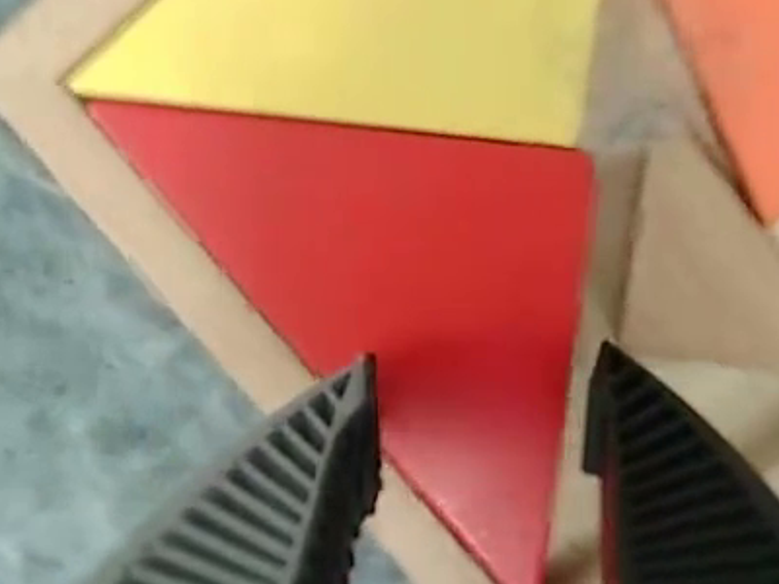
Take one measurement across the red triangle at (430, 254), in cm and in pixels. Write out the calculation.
Real span ≈ 4.4 cm
Edge pixels: (306, 363), (551, 149)
Apparent span = √((551 - 306)² + (363 - 149)²) = 325 px
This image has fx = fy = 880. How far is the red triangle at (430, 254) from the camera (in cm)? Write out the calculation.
Depth = focal length × real span / apparent span = 880 × 4.4 / 325 = 11.9 cm
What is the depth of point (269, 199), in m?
0.116
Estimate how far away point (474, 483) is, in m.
0.123
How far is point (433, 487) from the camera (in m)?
0.124
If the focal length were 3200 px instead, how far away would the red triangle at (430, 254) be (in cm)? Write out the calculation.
Depth = focal length × real span / apparent span = 3200 × 4.4 / 325 = 43.3 cm
